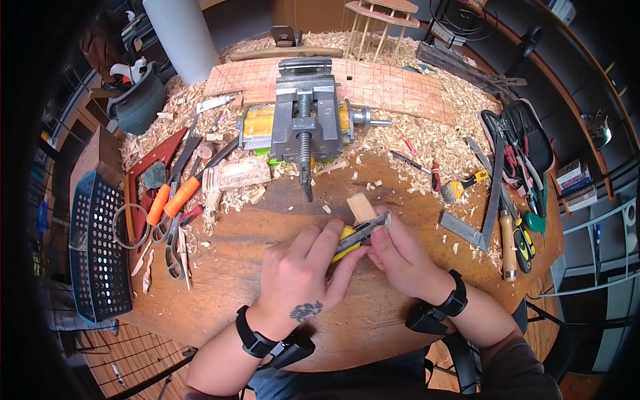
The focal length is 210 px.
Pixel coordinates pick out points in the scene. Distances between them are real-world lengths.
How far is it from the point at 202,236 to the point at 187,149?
0.580ft

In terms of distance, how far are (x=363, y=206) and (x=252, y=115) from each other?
0.239 meters

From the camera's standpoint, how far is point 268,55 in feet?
1.053

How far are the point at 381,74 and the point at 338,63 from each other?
92 millimetres

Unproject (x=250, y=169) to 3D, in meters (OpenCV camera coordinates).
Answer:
(-0.141, -0.069, 0.296)

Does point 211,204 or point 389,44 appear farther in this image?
point 389,44

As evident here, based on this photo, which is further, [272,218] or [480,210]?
[480,210]

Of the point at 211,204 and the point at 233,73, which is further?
the point at 233,73

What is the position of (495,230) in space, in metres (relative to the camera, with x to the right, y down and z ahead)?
(0.319, 0.034, 0.335)

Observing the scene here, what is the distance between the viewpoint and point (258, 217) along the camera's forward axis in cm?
30.0

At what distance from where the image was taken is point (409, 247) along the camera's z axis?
0.703 feet

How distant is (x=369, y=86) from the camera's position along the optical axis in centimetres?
34.2

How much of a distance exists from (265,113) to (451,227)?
364mm

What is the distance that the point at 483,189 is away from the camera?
0.355m

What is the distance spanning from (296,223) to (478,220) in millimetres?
333

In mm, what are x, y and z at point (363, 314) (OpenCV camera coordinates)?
(35, 151, 279)

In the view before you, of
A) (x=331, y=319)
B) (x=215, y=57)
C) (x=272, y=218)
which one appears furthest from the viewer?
(x=215, y=57)

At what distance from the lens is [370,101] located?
34.4cm

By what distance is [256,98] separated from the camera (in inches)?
12.89

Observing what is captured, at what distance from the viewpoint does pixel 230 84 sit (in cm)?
31.7

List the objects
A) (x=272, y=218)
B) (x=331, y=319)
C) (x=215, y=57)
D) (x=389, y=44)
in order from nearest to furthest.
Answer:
(x=331, y=319) < (x=272, y=218) < (x=215, y=57) < (x=389, y=44)

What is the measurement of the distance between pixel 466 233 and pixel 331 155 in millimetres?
266

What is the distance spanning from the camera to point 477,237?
0.318 m
